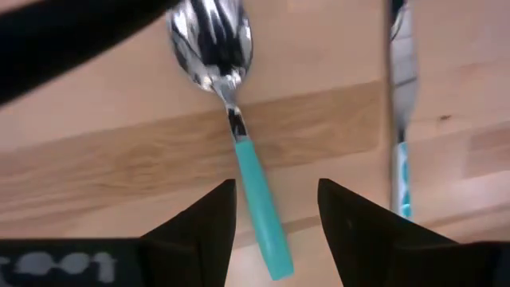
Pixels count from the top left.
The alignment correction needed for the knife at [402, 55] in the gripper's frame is 3.1 in right and 2.1 in up.
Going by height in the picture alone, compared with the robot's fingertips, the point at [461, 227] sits lower.
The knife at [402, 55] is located 4.6 in from the end effector's fingertips.
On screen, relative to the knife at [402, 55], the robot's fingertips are lower.
